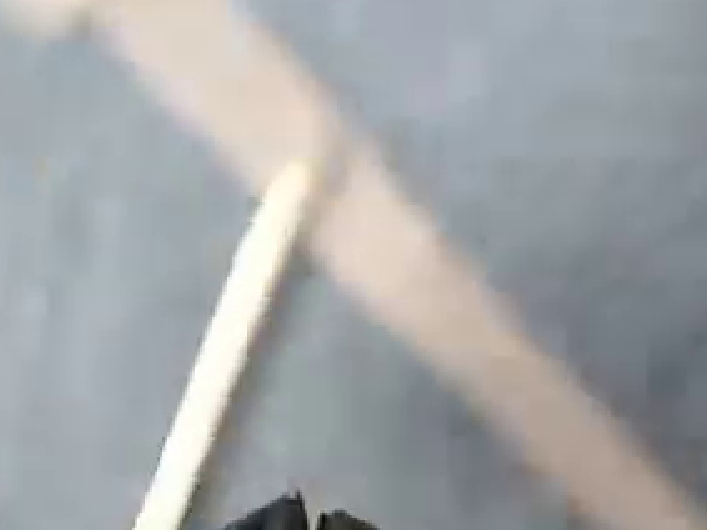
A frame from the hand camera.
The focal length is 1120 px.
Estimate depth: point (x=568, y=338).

16.6cm.

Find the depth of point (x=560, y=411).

16.5cm.

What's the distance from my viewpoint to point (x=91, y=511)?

16.4cm.

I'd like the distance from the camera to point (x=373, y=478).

16.4cm.

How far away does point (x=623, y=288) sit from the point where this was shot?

16.7cm.

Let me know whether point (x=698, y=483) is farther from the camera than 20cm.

No.

